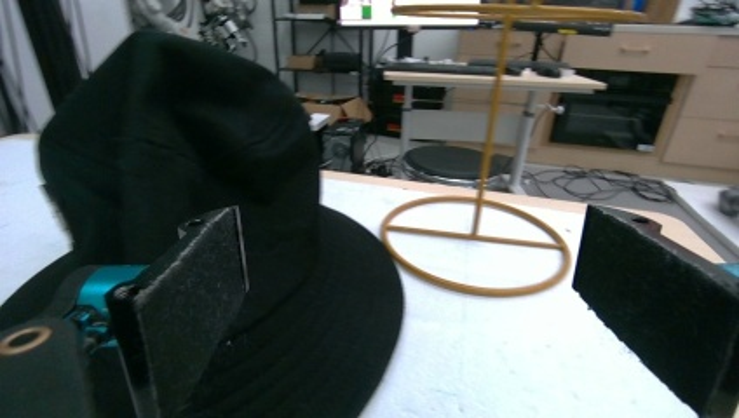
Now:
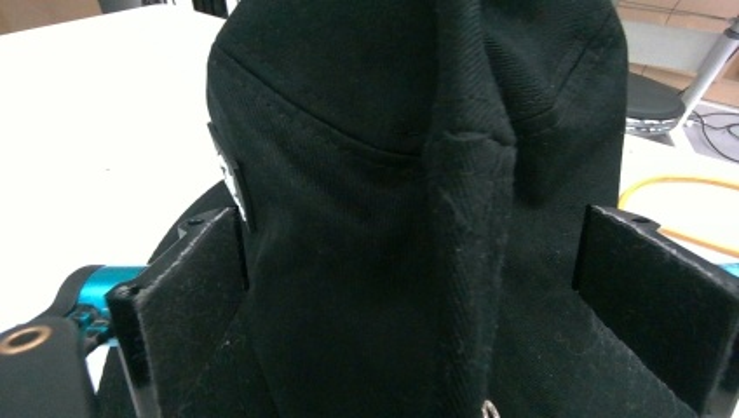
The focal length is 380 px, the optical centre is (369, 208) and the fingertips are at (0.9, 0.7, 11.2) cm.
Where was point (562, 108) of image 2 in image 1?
[261, 148]
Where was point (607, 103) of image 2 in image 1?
[292, 144]
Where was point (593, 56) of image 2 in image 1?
[286, 122]
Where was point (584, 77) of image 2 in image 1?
[280, 133]
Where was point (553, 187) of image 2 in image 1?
[271, 192]
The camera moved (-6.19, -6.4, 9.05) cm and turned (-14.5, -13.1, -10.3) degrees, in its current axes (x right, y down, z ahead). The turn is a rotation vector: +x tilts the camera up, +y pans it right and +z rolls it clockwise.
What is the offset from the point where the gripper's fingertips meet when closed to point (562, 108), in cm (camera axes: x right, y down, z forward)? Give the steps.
In image 1: (261, 148)
Lens distortion: small
With the camera's turn undone = (261, 148) rotated by (14.5, 13.1, 10.3) degrees = (368, 35)
Shift in x = 368 - 562 = -194 px
Pixels from centre = 368 - 369 = -1 px
Depth = (focal length * move right - pixels from centre * move ahead) / shift = (380 * (-6.19) - (-1) * 9.05) / (-194) = (-2352.2 - (-9.05)) / (-194) = -2343.15 / (-194) = 12.1 cm
Right of the camera = (x - centre x) * depth / focal length = (562 - 369) * 12.1 / 380 = 6.1 cm
Down from the camera = (y - centre y) * depth / focal length = (108 - 208) * 12.1 / 380 = -3.2 cm
Offset = (right, down, depth) - fingertips = (6.1, -3.2, 12.1) - (0.9, 0.7, 11.2) = (5.2, -3.9, 0.9) cm
Between the fingers? no
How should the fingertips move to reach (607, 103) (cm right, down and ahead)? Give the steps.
In image 1: (292, 144)
Lens distortion: small
With the camera's turn undone = (292, 144) rotated by (14.5, 13.1, 10.3) degrees = (400, 35)
Shift in x = 400 - 607 = -207 px
Pixels from centre = 400 - 369 = 31 px
Depth = (focal length * move right - pixels from centre * move ahead) / shift = (380 * (-6.19) - 31 * 9.05) / (-207) = (-2352.2 - 280.55) / (-207) = -2632.75 / (-207) = 12.7 cm
Right of the camera = (x - centre x) * depth / focal length = (607 - 369) * 12.7 / 380 = 8.0 cm
Down from the camera = (y - centre y) * depth / focal length = (103 - 208) * 12.7 / 380 = -3.5 cm
Offset = (right, down, depth) - fingertips = (8.0, -3.5, 12.7) - (0.9, 0.7, 11.2) = (7.1, -4.2, 1.5) cm
Between the fingers? no
